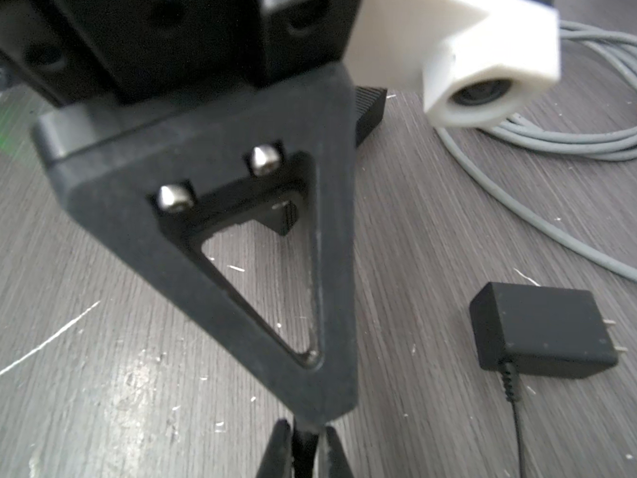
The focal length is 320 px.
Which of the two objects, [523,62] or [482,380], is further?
[482,380]

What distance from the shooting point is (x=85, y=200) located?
0.204 ft

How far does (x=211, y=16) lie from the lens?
0.188 feet

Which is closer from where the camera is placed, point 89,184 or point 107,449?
point 89,184

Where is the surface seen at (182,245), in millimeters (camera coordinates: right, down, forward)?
(-31, 2, 72)

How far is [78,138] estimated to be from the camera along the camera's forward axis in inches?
2.45

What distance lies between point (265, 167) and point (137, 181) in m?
0.026

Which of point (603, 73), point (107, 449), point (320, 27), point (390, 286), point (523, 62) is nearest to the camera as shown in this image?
point (320, 27)

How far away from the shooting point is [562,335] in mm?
141

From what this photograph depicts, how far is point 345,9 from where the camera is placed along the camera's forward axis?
5.9 centimetres

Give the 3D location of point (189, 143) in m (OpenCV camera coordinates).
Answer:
(-0.026, -0.018, 0.065)

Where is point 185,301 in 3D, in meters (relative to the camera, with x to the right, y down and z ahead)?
(-0.030, 0.013, 0.072)

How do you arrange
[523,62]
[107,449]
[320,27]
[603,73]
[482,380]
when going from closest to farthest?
[320,27]
[523,62]
[107,449]
[482,380]
[603,73]

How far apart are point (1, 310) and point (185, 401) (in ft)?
0.383

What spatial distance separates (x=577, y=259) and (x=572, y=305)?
6.6cm

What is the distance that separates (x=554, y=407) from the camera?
0.486 ft

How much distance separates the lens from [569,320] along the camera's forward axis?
0.145 m

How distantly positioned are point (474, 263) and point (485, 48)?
5.10 inches

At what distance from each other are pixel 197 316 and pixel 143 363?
0.354 ft

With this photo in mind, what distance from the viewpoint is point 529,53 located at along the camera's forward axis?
9.3 cm

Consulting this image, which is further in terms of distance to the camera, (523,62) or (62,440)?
(62,440)

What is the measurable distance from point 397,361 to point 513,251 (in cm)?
10.4

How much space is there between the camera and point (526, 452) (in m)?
0.137
